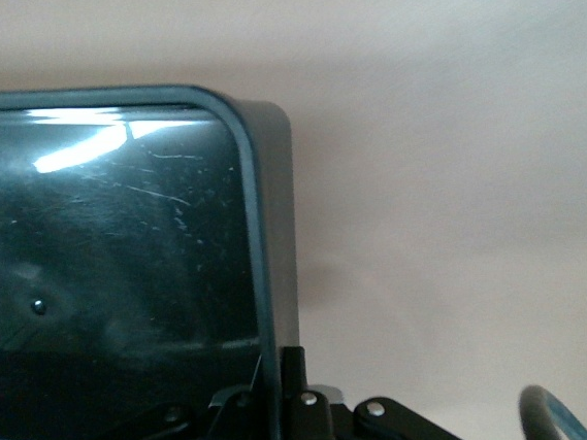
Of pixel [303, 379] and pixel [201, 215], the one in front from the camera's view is pixel [303, 379].
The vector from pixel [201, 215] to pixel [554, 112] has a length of 202 mm.
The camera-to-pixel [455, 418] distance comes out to 296 mm.
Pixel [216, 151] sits 190 mm from the camera.
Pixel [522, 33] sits 205 mm from the camera.
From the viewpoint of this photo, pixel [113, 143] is 200 mm away.
